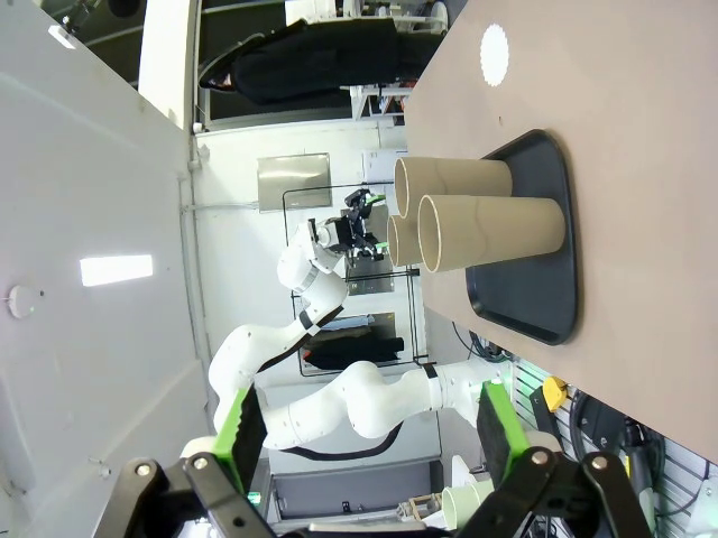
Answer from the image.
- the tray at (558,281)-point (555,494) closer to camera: Point (555,494).
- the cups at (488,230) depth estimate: 410 mm.
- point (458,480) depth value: 1164 mm.
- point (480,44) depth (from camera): 561 mm.
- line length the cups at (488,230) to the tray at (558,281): 126 mm.
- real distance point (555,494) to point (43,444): 2442 mm.
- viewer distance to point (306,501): 4395 mm.
